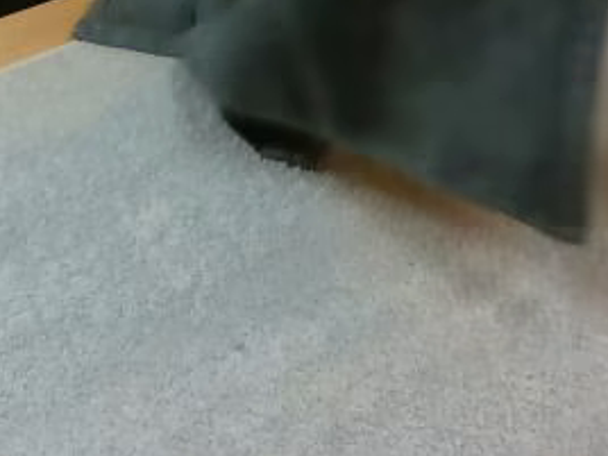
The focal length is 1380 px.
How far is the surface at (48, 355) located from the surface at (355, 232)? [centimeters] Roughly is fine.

15 cm

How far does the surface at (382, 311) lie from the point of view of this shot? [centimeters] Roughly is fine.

58 cm

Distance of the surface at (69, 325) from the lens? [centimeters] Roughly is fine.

57 cm

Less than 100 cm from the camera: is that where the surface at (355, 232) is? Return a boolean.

True

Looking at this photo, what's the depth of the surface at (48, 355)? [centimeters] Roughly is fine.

55 cm

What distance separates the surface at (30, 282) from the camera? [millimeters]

583 mm

